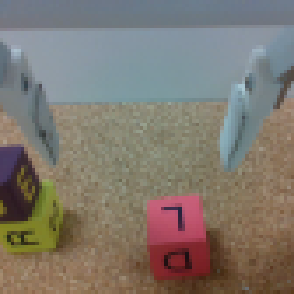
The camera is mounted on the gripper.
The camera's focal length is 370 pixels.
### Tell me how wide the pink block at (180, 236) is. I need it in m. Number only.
0.031

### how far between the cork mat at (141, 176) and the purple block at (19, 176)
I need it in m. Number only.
0.103

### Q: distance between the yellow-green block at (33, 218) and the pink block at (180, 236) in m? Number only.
0.094

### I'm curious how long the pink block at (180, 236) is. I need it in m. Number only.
0.045

